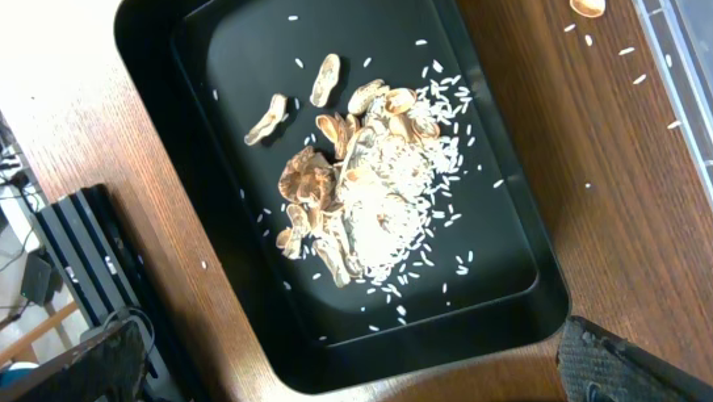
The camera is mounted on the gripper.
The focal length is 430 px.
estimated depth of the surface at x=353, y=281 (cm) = 29.4
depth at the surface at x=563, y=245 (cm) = 25.6
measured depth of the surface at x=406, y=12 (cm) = 24.3
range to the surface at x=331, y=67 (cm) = 25.8
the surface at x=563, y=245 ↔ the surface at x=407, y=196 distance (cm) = 9.8
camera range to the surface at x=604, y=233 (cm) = 24.9
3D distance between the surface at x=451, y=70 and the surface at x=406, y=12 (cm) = 4.2
